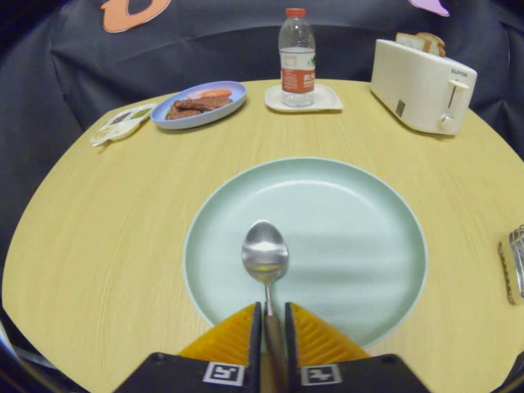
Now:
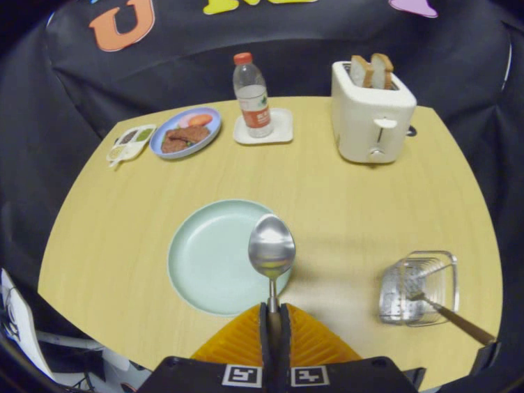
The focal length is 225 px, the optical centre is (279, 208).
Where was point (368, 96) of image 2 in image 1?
[438, 58]
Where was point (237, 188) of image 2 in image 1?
[290, 155]
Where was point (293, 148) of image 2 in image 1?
[344, 118]
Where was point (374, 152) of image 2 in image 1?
[445, 118]
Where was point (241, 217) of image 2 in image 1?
[311, 182]
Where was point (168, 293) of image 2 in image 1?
[184, 332]
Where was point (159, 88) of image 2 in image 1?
[162, 73]
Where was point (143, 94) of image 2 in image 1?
[142, 80]
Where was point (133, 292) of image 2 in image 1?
[114, 327]
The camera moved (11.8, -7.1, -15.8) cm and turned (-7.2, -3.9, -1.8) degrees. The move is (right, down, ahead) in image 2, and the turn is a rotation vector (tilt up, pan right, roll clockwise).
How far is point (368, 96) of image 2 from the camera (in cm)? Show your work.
Match in image 1: (438, 58)
Lens distortion: too large to triangulate
Depth by eye ≈ 29.6 cm
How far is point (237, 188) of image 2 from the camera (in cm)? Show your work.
Match in image 1: (290, 155)
Lens distortion: too large to triangulate
Depth by eye ≈ 43.2 cm
